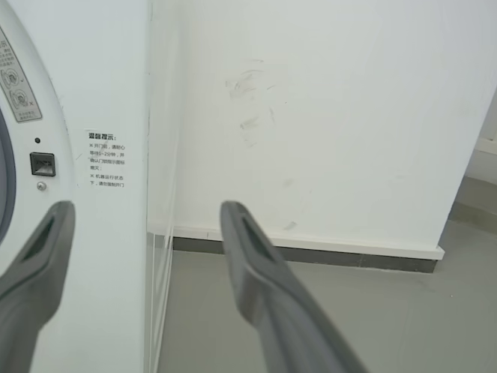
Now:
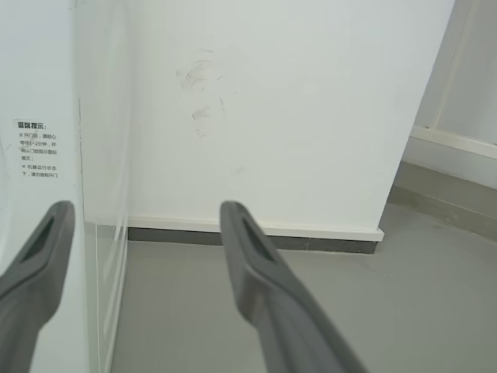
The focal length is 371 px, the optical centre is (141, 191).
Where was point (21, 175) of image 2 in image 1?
[89, 184]
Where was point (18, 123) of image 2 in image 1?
[89, 134]
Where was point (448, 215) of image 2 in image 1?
out of view
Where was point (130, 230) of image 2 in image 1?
[175, 239]
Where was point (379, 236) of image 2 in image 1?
[439, 254]
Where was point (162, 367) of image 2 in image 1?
out of view
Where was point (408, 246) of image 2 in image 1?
[471, 266]
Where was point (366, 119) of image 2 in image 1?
[427, 130]
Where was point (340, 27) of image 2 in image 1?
[400, 34]
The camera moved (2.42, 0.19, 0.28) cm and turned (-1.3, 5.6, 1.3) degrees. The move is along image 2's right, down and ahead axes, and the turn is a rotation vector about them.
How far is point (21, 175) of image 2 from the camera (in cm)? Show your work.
In image 1: (89, 184)
Lens distortion: small
Without the rotation = (89, 184) rotated by (1.3, -5.6, -1.3) degrees = (51, 177)
Disparity in x = 51 - 21 = 30 px
Pixels from centre = 51 - 141 = -90 px
Depth = (focal length * move right - pixels from centre * move ahead) / disparity = (371 * 2.42 - (-90) * 0.28) / 30 = (897.82 - (-25.2)) / 30 = 923.02 / 30 = 30.8 cm
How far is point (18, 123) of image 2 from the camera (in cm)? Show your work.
In image 1: (89, 134)
Lens distortion: small
Without the rotation = (89, 134) rotated by (1.3, -5.6, -1.3) degrees = (50, 126)
Disparity in x = 50 - 18 = 32 px
Pixels from centre = 50 - 141 = -91 px
Depth = (focal length * move right - pixels from centre * move ahead) / disparity = (371 * 2.42 - (-91) * 0.28) / 32 = (897.82 - (-25.48)) / 32 = 923.3 / 32 = 28.9 cm
